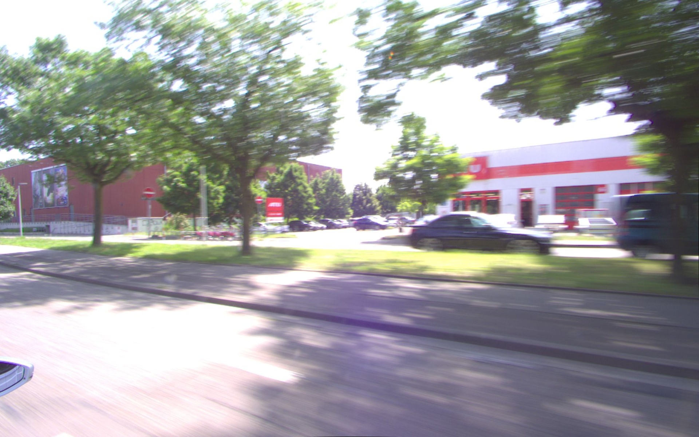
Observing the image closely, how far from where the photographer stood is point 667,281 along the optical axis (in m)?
6.75

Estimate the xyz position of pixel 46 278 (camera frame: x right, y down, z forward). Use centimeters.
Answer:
(-915, 156, 1079)

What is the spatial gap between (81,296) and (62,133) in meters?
10.9

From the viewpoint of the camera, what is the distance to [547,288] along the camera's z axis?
6734 millimetres

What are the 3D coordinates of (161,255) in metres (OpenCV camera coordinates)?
(-7.58, 1.17, 14.39)

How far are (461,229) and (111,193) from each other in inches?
2044

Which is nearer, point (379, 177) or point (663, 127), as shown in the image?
point (663, 127)

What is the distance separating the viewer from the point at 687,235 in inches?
263

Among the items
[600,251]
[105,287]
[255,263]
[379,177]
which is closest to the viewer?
[105,287]

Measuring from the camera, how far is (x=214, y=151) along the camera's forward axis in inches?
522

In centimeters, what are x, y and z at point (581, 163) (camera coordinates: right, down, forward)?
(1876, -478, 2899)

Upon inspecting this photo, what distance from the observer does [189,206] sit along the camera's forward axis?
34332 mm

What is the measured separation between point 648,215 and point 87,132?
21337 mm

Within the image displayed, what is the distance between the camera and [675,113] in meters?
6.22

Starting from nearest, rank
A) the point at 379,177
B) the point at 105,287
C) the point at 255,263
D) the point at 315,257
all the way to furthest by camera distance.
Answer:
the point at 105,287 < the point at 255,263 < the point at 315,257 < the point at 379,177

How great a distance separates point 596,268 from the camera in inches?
322

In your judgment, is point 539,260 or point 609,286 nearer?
point 609,286

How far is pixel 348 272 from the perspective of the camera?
29.7ft

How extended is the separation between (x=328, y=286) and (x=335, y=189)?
52.2 metres

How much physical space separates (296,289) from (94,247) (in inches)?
641

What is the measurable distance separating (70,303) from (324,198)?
51.7 m

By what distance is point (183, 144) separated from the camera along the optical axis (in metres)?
14.9

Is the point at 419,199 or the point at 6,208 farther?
the point at 6,208
